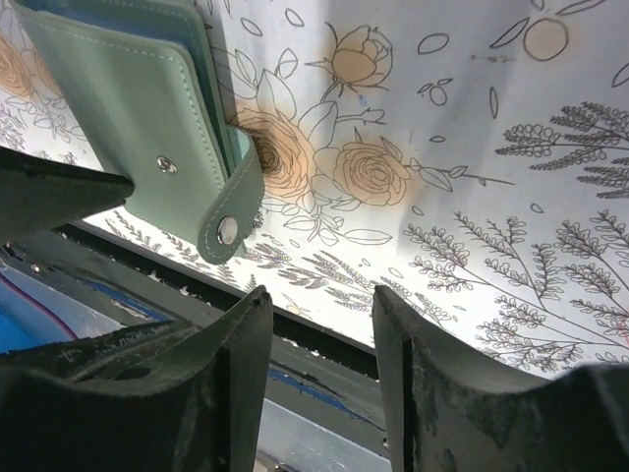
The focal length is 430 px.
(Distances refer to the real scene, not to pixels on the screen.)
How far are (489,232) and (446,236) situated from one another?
15mm

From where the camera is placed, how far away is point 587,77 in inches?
3.75

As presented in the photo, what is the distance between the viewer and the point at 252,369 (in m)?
0.107

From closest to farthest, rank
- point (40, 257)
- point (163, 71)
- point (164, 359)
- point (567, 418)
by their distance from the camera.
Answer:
point (567, 418) < point (164, 359) < point (163, 71) < point (40, 257)

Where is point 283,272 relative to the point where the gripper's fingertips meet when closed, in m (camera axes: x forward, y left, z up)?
(0.067, 0.018, 0.001)

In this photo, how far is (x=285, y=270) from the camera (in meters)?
0.213

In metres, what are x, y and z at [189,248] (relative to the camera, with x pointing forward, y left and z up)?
(0.244, 0.071, -0.007)

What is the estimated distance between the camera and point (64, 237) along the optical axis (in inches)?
12.87

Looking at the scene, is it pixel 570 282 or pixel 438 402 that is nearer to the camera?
pixel 438 402

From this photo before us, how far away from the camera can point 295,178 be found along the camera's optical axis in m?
0.164

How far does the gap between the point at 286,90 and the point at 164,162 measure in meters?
0.062

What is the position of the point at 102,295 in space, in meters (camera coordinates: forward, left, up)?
(0.375, 0.185, -0.052)

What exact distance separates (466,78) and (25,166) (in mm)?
156

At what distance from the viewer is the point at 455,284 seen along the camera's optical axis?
16.3cm

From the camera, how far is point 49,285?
43.4 cm

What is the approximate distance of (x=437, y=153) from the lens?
0.418 feet

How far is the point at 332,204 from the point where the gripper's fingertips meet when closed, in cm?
3.6

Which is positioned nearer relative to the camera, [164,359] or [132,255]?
[164,359]

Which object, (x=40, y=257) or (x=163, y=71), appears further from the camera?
(x=40, y=257)

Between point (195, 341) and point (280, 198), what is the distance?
9.1 cm

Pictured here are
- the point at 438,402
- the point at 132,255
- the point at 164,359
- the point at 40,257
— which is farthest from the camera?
the point at 40,257

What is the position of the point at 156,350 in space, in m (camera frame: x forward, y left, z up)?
(0.148, 0.055, -0.040)

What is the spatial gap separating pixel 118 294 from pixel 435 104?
32.6 cm

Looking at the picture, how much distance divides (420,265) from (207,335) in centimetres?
9.5

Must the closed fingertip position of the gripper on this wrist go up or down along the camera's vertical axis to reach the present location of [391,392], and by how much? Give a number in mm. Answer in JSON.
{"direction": "down", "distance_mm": 20}

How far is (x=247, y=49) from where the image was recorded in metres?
0.134

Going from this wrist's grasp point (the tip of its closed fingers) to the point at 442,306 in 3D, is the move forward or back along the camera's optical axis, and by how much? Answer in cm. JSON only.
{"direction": "forward", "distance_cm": 2.7}
